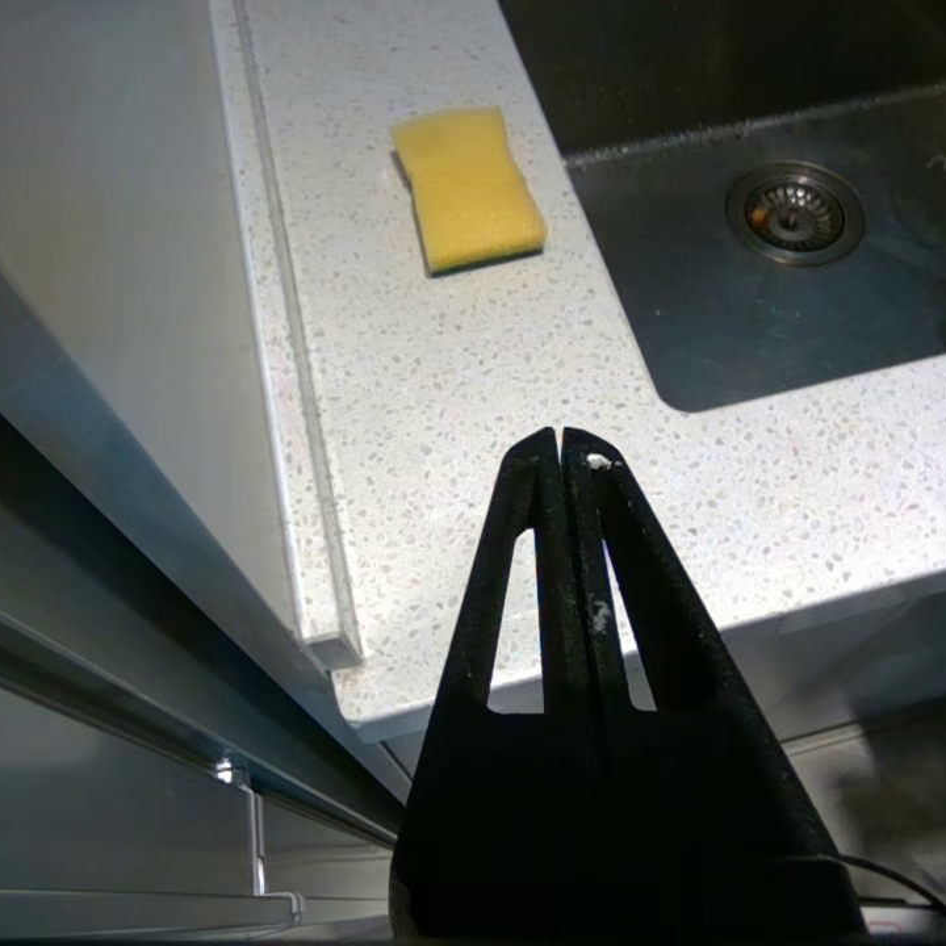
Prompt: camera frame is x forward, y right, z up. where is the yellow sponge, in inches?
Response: (16.4, -0.4, 5.2)

